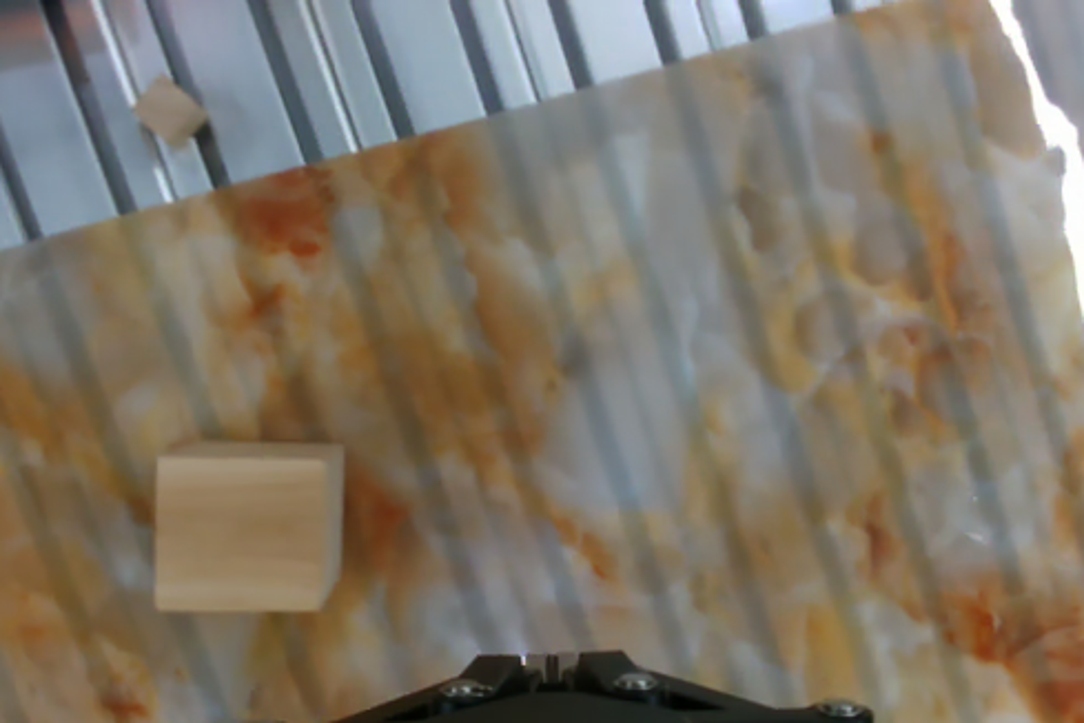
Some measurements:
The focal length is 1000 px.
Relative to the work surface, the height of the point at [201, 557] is five centimetres.
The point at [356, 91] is zero centimetres above the work surface.
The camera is forty-four centimetres above the work surface.
